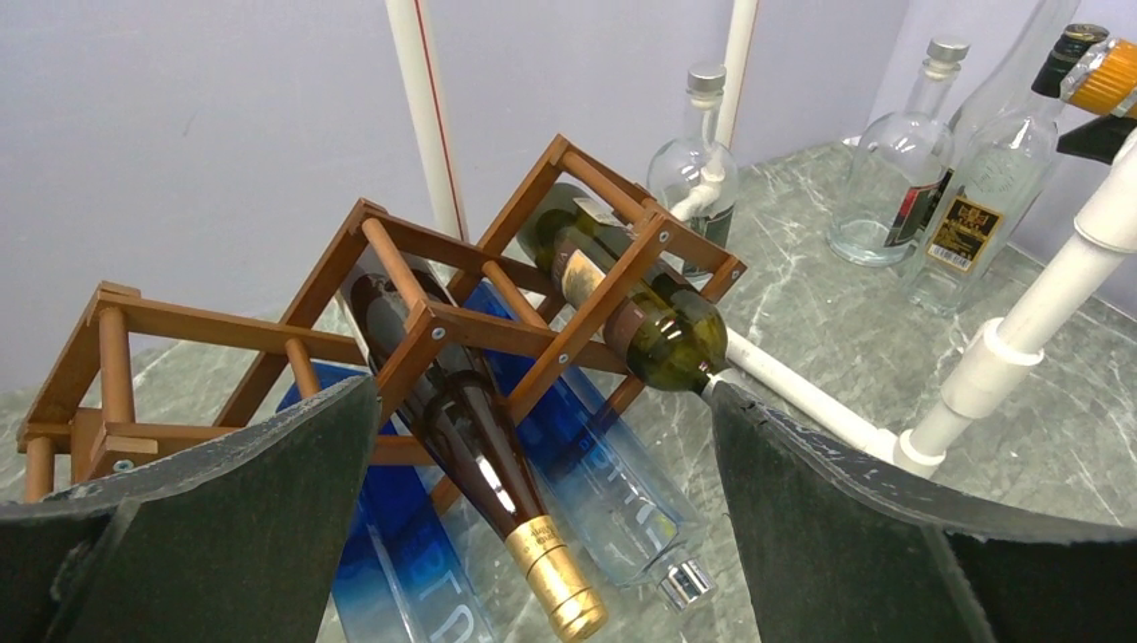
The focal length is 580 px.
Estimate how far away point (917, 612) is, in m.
0.06
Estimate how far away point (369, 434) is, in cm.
14.5
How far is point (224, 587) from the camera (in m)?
0.08
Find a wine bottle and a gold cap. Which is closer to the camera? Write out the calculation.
Wine bottle: at (456, 418), depth: about 35.7 cm
Gold cap: at (566, 595), depth: about 29.3 cm
Comparison: 29.3 < 35.7
Answer: gold cap
